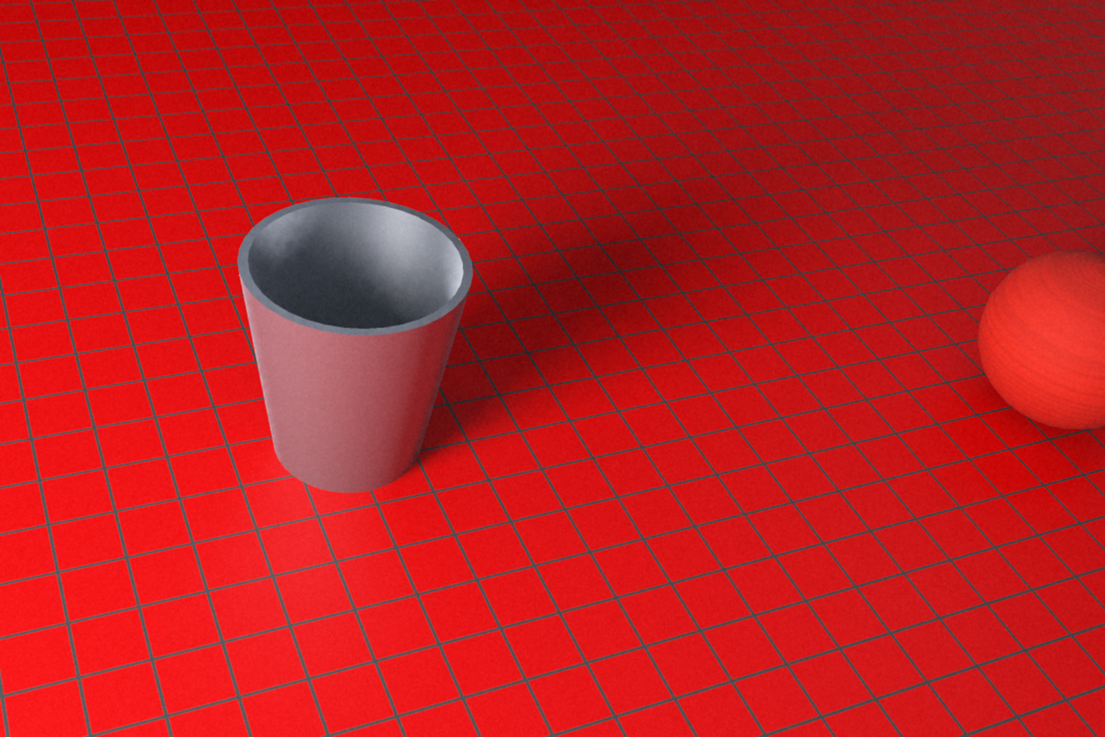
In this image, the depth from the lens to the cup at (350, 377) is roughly thirty-eight centimetres.
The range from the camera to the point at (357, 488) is forty-two centimetres.
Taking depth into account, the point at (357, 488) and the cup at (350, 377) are six centimetres apart.
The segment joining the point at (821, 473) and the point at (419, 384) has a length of sixteen centimetres.
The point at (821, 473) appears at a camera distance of forty-six centimetres.
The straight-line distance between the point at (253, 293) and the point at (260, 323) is one centimetre.
